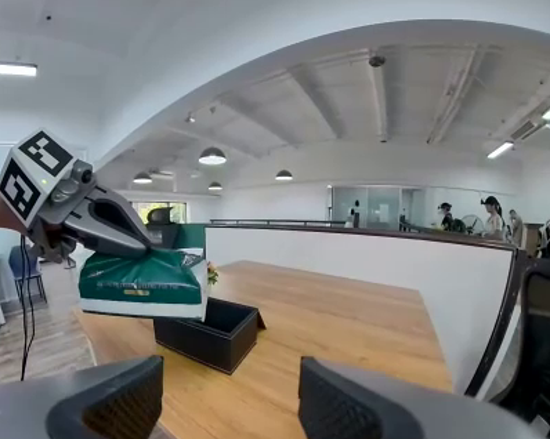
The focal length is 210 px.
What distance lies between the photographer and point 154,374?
0.207ft

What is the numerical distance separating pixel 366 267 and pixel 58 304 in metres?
3.41

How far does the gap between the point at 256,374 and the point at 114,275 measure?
31.3 cm

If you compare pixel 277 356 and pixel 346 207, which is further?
pixel 346 207

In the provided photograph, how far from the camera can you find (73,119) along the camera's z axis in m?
2.51

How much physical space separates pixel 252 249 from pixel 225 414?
44.03 inches

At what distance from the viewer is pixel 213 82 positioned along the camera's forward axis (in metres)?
1.60

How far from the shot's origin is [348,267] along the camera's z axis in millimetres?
1055

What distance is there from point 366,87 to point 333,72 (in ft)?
2.77

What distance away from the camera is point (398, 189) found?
5.95m

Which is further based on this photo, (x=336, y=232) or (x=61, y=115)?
(x=61, y=115)

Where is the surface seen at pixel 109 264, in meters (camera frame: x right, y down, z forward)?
(-0.198, 0.049, 0.199)

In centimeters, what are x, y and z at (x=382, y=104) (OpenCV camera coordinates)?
(236.5, -252.5, 429.8)

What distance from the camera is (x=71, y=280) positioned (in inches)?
99.77

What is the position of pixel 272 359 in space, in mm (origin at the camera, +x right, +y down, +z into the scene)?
(6, 291, 380)

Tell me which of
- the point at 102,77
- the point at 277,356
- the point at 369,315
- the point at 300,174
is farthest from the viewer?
the point at 300,174

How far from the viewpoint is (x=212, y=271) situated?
64.2cm

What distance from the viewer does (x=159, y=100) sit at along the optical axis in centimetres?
193.5

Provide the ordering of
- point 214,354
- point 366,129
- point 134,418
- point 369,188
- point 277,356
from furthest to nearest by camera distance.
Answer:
1. point 369,188
2. point 366,129
3. point 277,356
4. point 214,354
5. point 134,418

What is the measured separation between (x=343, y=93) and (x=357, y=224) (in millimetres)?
3698

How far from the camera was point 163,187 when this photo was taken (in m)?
6.20

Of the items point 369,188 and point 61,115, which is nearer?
point 61,115

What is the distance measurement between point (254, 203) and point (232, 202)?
0.90 metres
